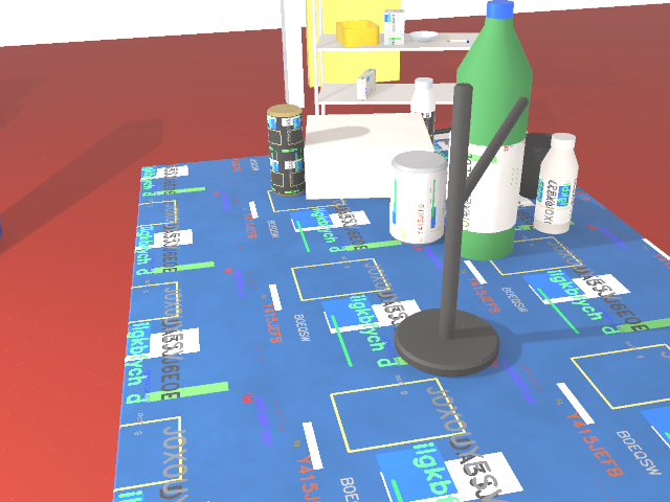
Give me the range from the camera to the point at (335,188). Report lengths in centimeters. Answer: 108.0
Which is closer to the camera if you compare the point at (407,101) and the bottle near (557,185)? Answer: bottle near (557,185)
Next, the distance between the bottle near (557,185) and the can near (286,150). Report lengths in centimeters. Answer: 39.2
